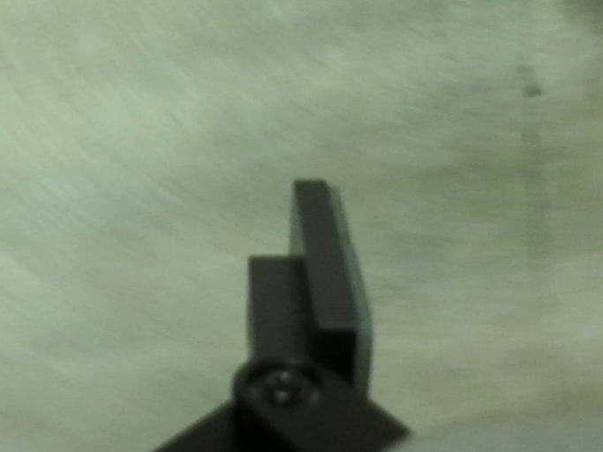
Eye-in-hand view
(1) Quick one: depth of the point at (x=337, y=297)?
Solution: 0.118 m
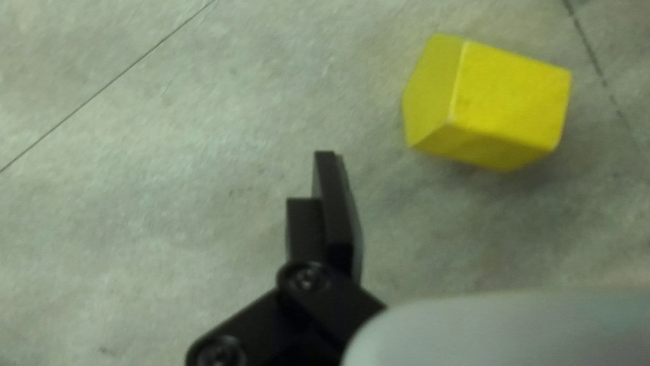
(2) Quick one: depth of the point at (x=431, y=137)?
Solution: 0.196 m
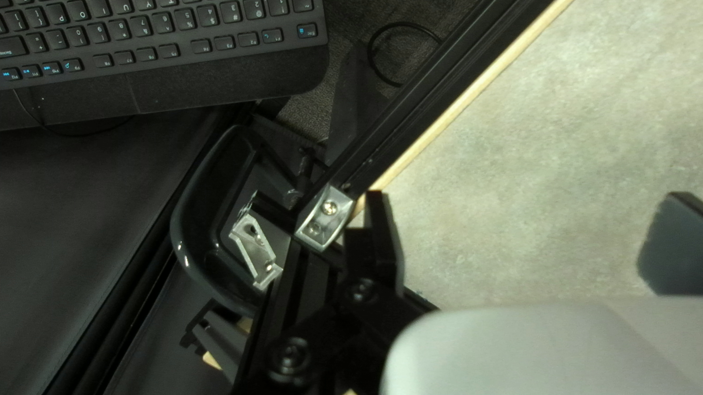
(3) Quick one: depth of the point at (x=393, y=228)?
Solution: 0.127 m
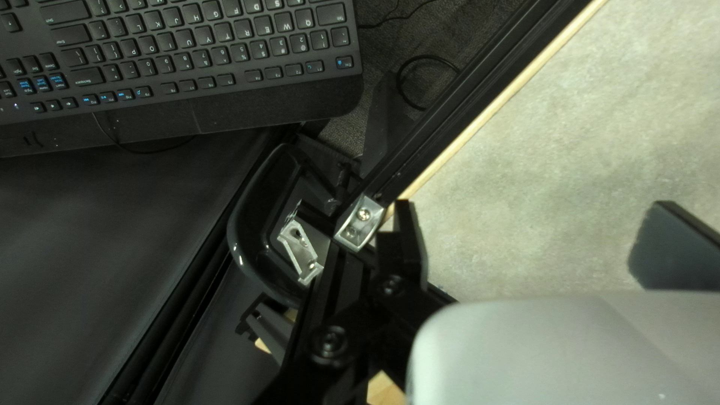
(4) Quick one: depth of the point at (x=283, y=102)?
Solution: 0.405 m
